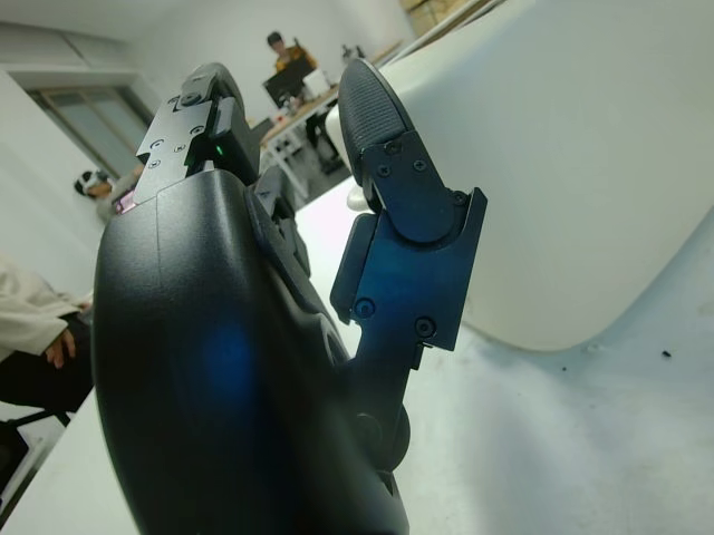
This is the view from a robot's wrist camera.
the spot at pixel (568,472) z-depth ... 120 millimetres.
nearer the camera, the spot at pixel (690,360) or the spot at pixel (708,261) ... The spot at pixel (690,360).
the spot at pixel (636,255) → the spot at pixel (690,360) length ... 44 millimetres.
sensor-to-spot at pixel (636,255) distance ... 138 millimetres.
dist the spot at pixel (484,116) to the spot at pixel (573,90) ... 32 millimetres.
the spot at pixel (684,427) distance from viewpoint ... 109 millimetres.
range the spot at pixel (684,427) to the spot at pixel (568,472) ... 41 millimetres.
